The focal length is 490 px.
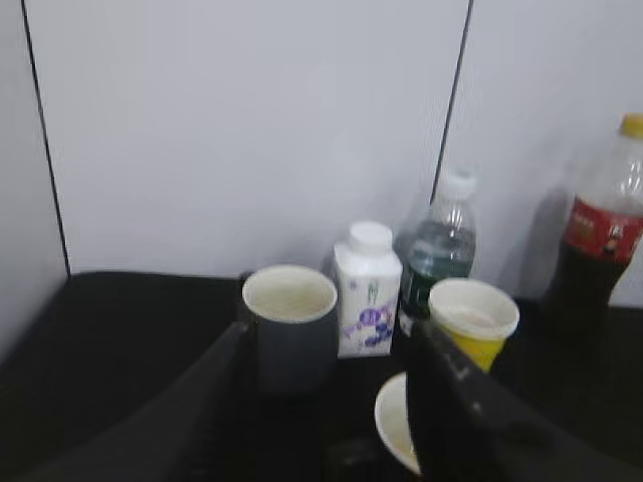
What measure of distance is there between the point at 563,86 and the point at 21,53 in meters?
0.514

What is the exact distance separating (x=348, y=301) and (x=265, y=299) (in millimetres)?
74

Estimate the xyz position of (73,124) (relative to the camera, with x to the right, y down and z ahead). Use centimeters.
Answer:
(-25.2, -10.2, 50.6)

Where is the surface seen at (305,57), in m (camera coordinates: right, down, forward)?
(-0.015, -0.159, 0.474)

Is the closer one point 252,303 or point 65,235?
point 252,303

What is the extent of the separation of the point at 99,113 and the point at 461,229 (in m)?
0.373

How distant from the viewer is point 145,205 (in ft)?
1.785

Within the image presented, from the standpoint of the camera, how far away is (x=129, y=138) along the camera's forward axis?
51.2 centimetres

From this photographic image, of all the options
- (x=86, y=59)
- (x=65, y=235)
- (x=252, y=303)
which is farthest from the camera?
(x=65, y=235)

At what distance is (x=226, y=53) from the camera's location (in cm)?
47.4

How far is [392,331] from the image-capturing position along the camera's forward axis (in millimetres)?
470

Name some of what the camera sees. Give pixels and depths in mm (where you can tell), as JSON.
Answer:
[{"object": "water bottle", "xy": [437, 251]}, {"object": "yellow cup", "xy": [472, 322]}, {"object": "grey mug", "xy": [288, 326], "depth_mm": 378}, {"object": "carton", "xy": [368, 288], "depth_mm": 438}]

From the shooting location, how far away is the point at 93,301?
0.518 metres

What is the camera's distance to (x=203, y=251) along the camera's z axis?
568 millimetres

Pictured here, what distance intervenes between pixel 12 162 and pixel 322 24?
0.314m

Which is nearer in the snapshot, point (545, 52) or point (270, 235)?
point (545, 52)

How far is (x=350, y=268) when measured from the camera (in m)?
0.437

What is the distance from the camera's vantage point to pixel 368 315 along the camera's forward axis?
1.474ft
